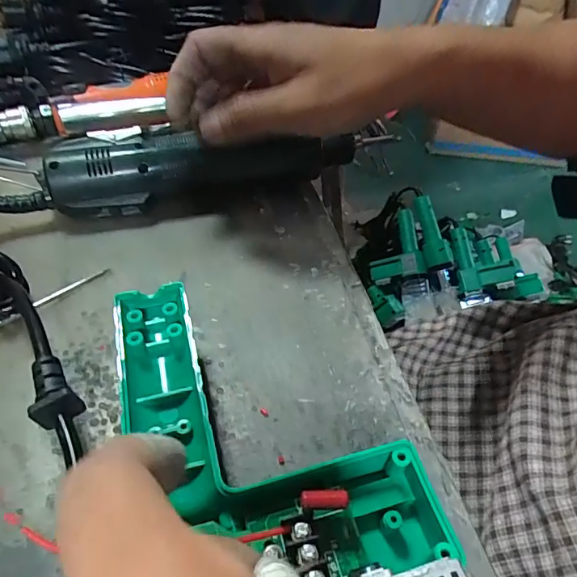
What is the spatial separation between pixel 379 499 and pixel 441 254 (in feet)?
2.765

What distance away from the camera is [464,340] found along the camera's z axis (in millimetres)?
409

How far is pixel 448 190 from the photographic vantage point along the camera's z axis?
1705mm

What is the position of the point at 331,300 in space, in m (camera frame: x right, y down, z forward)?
(0.024, 0.007, 0.262)

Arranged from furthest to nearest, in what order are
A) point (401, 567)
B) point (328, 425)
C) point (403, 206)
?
1. point (403, 206)
2. point (328, 425)
3. point (401, 567)

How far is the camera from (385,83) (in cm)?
24.3

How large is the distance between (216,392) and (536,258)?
1557mm

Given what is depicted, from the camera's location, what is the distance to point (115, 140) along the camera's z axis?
0.320 m

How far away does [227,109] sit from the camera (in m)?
0.258

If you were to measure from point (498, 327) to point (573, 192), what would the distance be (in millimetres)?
131

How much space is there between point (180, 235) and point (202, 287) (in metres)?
0.056

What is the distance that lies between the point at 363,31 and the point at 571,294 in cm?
130.1

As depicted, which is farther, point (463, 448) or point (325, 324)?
point (463, 448)

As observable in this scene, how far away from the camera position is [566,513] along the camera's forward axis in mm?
242

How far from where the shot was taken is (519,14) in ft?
6.127

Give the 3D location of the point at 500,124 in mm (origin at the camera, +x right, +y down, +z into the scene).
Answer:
(127, -99, 280)

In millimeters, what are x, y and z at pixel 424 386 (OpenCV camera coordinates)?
(113, 82, 388)

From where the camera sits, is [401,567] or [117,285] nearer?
[401,567]

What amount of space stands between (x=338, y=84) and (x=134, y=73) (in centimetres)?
29.9

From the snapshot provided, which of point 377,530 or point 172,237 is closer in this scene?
point 377,530

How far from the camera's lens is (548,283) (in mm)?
1371

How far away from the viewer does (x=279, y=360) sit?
0.772ft

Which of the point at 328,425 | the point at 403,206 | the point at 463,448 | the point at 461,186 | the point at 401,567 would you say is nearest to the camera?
the point at 401,567
